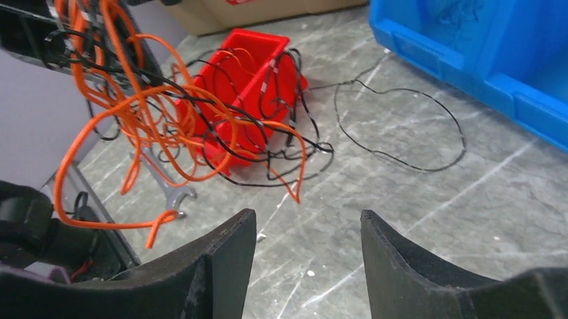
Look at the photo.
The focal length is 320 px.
Prompt: Estimate the straight-line distance from the gripper tips to the wrench. In cm, please.
Response: roughly 37.9 cm

Prompt: How far are the pincers' tips from the smooth blue plastic bin at pixel [529, 53] (cm)?
Response: roughly 27.0 cm

Prompt: Which direction and how far sideways to align the fingertips with the red plastic bin at pixel [246, 69] (cm)?
Response: 10.4 cm left

